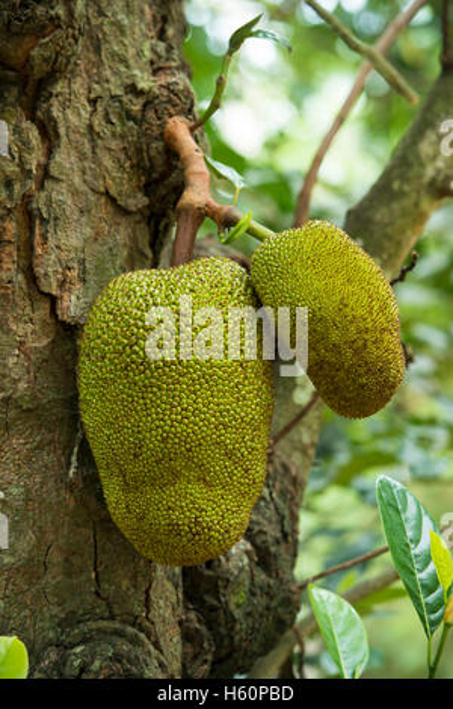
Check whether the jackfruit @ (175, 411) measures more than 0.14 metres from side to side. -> yes
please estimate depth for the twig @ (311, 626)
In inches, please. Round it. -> 54 inches
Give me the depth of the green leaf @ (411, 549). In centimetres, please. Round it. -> 100 centimetres
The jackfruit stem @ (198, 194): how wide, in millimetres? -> 33 millimetres
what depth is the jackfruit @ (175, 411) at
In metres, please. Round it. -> 1.01 metres
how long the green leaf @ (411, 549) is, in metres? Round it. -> 0.14 metres
